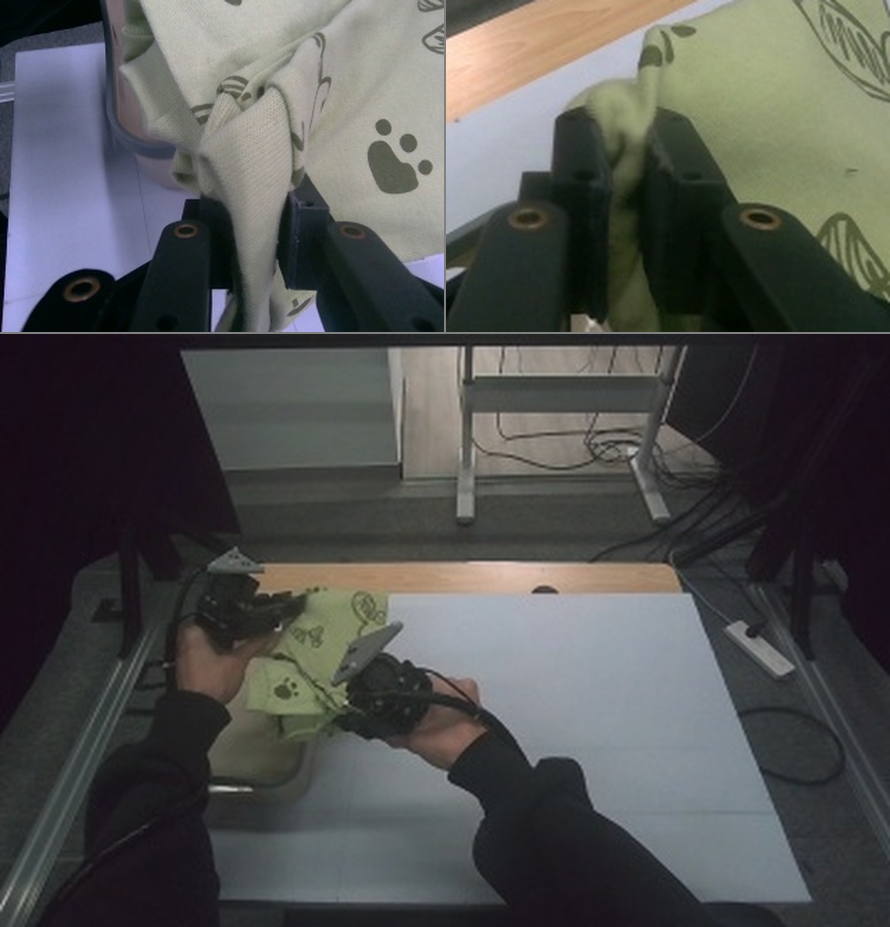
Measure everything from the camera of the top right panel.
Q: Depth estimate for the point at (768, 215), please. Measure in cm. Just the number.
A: 8.6
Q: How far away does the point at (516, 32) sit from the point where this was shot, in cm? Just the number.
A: 39.6
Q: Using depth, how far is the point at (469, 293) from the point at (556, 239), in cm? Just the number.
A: 1.7
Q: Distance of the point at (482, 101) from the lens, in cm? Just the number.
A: 34.9
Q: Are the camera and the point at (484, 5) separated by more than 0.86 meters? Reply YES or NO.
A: YES
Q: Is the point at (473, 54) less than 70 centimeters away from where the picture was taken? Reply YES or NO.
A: YES
